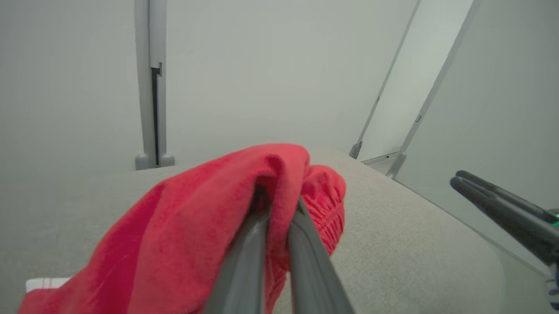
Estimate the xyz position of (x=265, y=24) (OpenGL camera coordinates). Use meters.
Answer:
(-0.040, 0.425, -0.628)

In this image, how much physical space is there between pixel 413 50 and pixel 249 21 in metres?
0.91

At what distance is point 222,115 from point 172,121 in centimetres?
15.5

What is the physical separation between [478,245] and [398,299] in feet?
0.98

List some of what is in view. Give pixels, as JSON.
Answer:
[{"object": "garment", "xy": [197, 209]}]

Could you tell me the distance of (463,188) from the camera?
0.673 ft

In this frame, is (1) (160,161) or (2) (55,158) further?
(1) (160,161)

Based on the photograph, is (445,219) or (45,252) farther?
(445,219)

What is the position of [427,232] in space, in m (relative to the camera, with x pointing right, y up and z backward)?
(0.292, -0.130, -0.414)

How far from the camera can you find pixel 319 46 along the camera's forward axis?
777mm

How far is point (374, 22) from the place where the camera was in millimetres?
862

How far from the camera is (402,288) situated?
281mm

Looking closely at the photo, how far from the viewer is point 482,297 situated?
0.30 m

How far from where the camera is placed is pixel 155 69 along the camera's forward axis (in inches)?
20.85

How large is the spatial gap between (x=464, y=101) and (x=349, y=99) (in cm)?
47.6

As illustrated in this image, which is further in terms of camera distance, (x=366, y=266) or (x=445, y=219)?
(x=445, y=219)

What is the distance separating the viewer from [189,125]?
651mm

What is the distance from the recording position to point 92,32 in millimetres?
433
